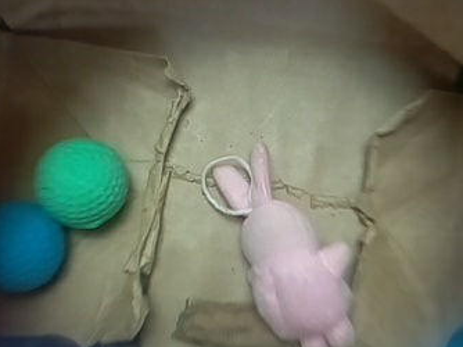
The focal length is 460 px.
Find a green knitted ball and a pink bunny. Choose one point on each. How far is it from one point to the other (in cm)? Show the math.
Green knitted ball: pixel (82, 185), depth ≈ 19.1 cm
Pink bunny: pixel (291, 267), depth ≈ 20.3 cm
Offset across the image ≈ 9.6 cm
Depth offset = 20.3 − 19.1 = 1.2 cm
Straight-line distance = √(offset across the image² + depth offset²) = √(9.6² + 1.2²) = 9.7 cm
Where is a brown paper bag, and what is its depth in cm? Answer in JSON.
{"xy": [289, 74], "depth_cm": 23.8}
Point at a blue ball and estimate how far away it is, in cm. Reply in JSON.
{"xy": [20, 247], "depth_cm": 19.2}
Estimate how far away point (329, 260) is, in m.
0.207
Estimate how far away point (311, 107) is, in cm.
23.9
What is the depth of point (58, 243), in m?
0.204
